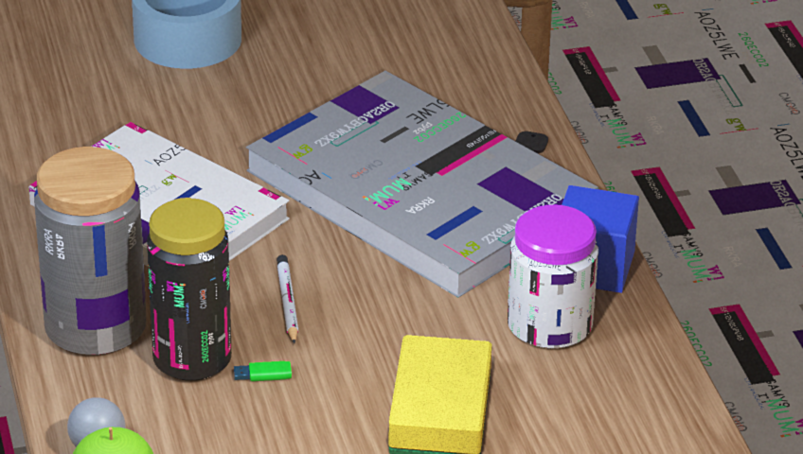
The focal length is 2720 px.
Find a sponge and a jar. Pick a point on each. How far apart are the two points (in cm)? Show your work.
Sponge: pixel (439, 396), depth ~ 203.0 cm
Jar: pixel (90, 251), depth ~ 204.7 cm
Difference in the image plane ~ 28.4 cm
Depth difference = 204.7 - 203.0 = 1.7 cm
Distance = sqrt(difference in the image plane**2 + depth difference**2) = sqrt(28.4**2 + 1.7**2) = 28.5 cm
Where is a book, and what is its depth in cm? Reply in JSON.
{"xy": [412, 179], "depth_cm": 226.8}
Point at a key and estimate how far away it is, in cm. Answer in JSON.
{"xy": [532, 141], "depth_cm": 235.3}
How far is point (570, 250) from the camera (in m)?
2.072
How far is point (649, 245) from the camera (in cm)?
367.9
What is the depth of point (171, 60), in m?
2.439
